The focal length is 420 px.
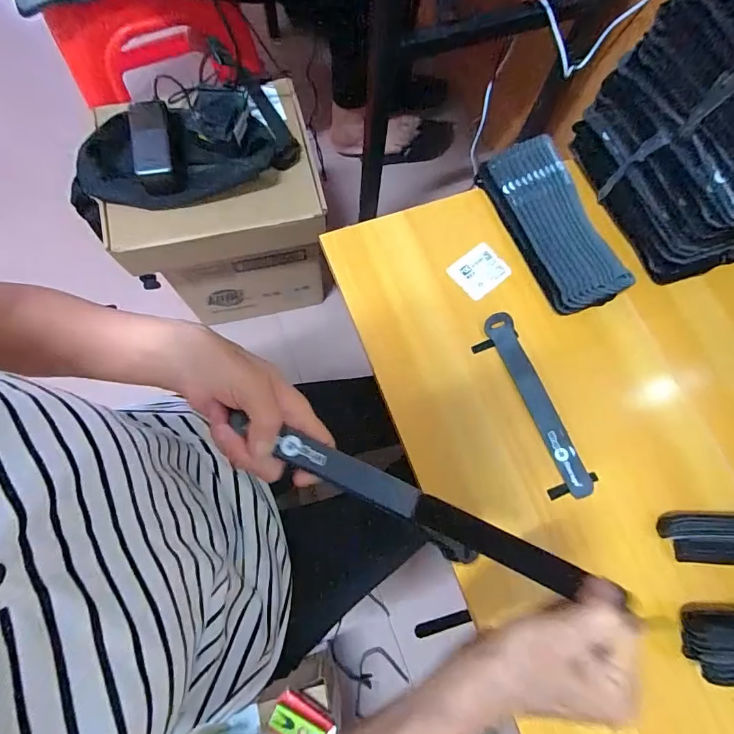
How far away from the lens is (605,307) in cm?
47.4

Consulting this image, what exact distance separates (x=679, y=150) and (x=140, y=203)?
692 millimetres

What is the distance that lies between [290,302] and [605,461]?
28.09 inches

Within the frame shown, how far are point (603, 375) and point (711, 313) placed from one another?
0.157 meters

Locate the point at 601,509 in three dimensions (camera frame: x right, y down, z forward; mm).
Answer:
(228, 139, 409)

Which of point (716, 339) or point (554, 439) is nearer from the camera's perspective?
point (554, 439)

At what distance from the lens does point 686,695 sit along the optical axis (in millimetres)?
383

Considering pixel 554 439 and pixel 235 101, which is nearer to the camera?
pixel 554 439

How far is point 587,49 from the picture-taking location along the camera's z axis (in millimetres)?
685

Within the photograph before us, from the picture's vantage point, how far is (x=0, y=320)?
298mm

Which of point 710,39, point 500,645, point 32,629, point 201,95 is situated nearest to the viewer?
point 32,629

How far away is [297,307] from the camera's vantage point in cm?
97.6

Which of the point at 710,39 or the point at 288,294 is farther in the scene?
the point at 288,294

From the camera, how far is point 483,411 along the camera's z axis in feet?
1.414

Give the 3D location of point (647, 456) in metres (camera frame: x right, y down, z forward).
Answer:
(0.291, 0.094, 0.437)

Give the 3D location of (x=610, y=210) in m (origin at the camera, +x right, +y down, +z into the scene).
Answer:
(0.288, -0.185, 0.502)

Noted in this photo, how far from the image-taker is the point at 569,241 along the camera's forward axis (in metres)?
0.469

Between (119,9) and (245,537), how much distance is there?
845 mm

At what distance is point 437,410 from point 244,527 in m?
0.217

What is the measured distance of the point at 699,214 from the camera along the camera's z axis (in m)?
0.407

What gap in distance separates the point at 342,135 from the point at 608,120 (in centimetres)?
76.0

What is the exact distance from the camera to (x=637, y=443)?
17.39 inches

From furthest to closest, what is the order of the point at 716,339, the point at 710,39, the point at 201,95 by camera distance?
the point at 201,95, the point at 716,339, the point at 710,39
